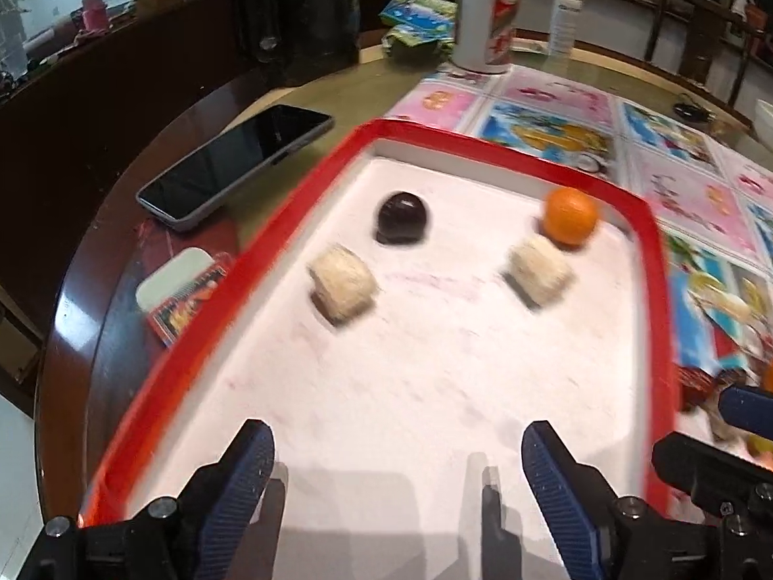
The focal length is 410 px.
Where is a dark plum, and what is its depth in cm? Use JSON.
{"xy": [399, 216], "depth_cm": 20.9}
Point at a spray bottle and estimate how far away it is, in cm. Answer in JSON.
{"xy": [564, 18], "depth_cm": 49.6}
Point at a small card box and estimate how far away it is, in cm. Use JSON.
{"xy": [182, 294], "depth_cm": 21.3}
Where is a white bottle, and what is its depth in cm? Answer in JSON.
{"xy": [483, 12], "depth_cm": 36.1}
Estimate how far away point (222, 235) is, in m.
0.246
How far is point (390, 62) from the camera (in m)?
0.438
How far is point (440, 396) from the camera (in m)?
0.172
